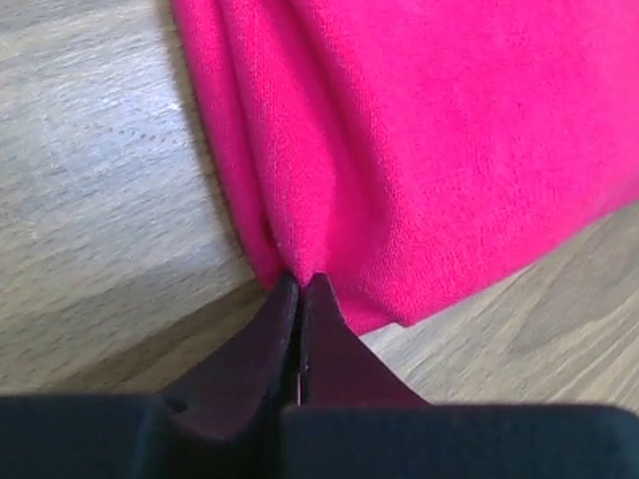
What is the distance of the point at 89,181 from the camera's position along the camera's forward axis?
0.132 m

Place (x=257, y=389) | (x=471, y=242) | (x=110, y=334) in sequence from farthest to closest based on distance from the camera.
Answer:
(x=471, y=242) → (x=110, y=334) → (x=257, y=389)

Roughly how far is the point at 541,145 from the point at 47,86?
13.1 cm

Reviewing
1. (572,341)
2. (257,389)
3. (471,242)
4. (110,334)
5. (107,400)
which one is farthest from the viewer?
(572,341)

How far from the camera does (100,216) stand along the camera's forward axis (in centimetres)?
13.3

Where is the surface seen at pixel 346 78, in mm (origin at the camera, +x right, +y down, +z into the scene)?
(6, -37, 143)

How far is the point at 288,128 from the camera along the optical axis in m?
0.142

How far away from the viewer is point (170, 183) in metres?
0.141

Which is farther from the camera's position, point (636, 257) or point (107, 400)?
point (636, 257)

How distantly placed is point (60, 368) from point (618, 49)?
0.195 metres

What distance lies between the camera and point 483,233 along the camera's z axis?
0.163 meters

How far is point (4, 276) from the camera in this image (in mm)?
123

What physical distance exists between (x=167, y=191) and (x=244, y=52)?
35 millimetres

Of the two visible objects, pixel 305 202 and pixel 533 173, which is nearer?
pixel 305 202

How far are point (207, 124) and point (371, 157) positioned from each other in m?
0.039

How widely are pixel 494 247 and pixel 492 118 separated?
0.036 m

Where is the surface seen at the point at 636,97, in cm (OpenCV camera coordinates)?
(11.0, -4.9, 21.3)

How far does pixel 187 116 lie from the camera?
143 millimetres

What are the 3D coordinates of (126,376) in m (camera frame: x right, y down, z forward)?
(-0.041, 0.029, 0.136)

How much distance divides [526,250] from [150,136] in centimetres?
10.5

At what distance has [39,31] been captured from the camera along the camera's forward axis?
127 mm

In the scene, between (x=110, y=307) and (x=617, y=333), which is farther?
(x=617, y=333)

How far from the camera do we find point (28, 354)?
12.6 cm
